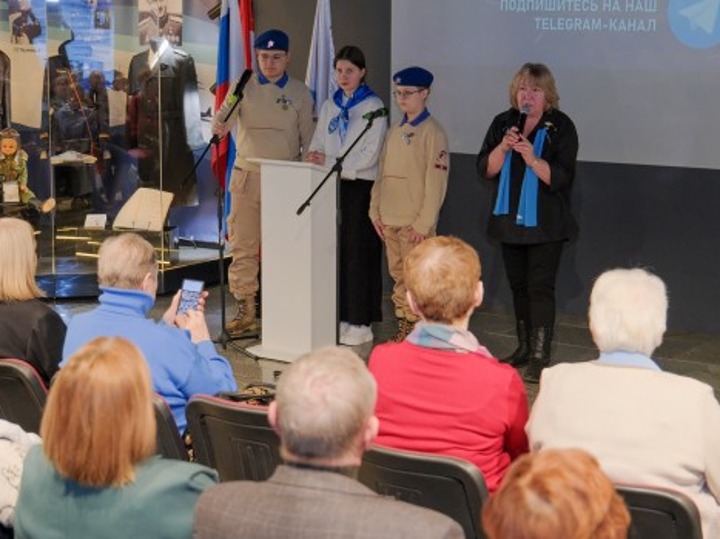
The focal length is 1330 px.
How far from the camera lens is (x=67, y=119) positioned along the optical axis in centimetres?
828

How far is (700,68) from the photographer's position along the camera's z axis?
7192mm

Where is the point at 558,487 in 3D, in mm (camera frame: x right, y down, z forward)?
(332, 365, 2242)

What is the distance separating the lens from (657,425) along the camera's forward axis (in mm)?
3044

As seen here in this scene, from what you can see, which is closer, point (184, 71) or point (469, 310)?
point (469, 310)

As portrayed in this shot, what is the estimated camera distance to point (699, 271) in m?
7.41

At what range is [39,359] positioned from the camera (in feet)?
13.4

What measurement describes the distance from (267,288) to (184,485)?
4207 millimetres

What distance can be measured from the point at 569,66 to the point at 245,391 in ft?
13.5

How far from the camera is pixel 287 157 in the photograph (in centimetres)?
737

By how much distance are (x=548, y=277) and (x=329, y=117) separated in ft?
5.06

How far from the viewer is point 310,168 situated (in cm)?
653

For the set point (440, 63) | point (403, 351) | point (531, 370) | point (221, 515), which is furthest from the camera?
point (440, 63)

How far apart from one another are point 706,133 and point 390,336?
2038 millimetres

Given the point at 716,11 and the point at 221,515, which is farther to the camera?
the point at 716,11

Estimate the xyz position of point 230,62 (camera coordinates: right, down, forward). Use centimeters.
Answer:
(-79, -126, 807)

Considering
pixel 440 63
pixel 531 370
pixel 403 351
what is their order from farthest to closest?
pixel 440 63, pixel 531 370, pixel 403 351

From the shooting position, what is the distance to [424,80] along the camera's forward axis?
680cm

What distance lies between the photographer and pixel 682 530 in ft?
9.48

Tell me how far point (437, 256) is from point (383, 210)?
347cm

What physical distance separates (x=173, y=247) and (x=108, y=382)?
6.08 metres

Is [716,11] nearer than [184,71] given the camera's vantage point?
Yes

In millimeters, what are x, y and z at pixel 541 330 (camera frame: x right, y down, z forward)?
(872, 292, 6424)
